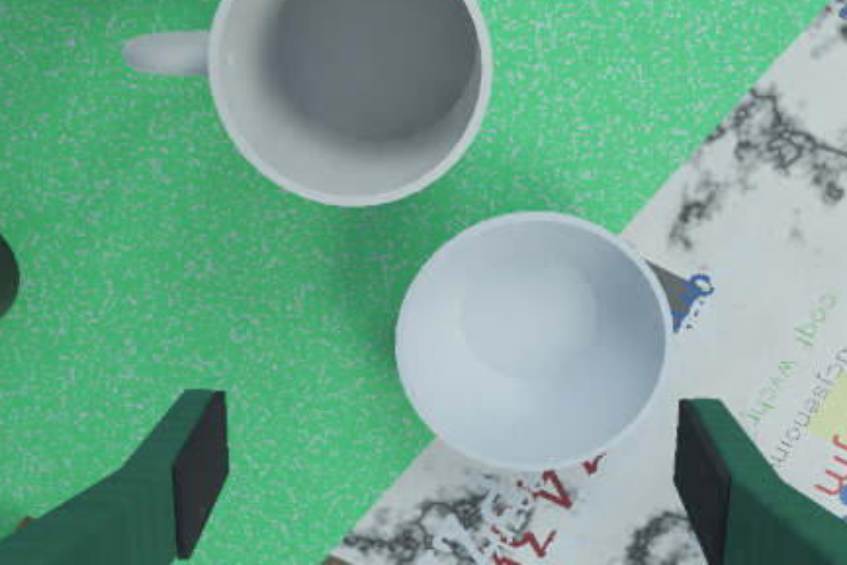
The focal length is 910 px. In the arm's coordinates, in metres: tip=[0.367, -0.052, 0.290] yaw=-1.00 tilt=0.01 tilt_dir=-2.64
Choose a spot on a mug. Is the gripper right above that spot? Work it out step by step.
Mug: at (341, 63)
Going straight down, the gripper lands at: (456, 168)
Offset right in the image ≈ -0.045 m
Offset up in the image ≈ 0.042 m
Image right, in the arm's axes = (cos(yaw), sin(yaw)) = (cos(-1.00), sin(-1.00)) = (0.540, -0.841)
Image up, in the arm's axes = (-sin(yaw), cos(yaw)) = (0.841, 0.540)
Move = offset right × image right + offset up × image up = -0.045 × (0.540, -0.841) + 0.042 × (0.841, 0.540) = (0.011, 0.061) m
Goal = tip + move = (0.367, -0.052) + (0.011, 0.061) = (0.378, 0.009) m
Distance to move = √(0.011² + 0.061²) = 0.062 m
Lined up (within 0.02 m)? 0.062 ≥ 0.02, so no
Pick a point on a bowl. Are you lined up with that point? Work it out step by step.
Bowl: at (534, 341)
Going straight down, the gripper lands at: (456, 168)
Offset right in the image ≈ 0.033 m
Offset up in the image ≈ -0.070 m
Image right, in the arm's axes = (cos(yaw), sin(yaw)) = (cos(-1.00), sin(-1.00)) = (0.540, -0.841)
Image up, in the arm's axes = (-sin(yaw), cos(yaw)) = (0.841, 0.540)
Move = offset right × image right + offset up × image up = 0.033 × (0.540, -0.841) + (-0.070) × (0.841, 0.540) = (-0.041, -0.066) m
Goal = tip + move = (0.367, -0.052) + (-0.041, -0.066) = (0.326, -0.118) m
Distance to move = √((-0.041)² + (-0.066)²) = 0.078 m
Lined up (within 0.02 m)? 0.078 ≥ 0.02, so no
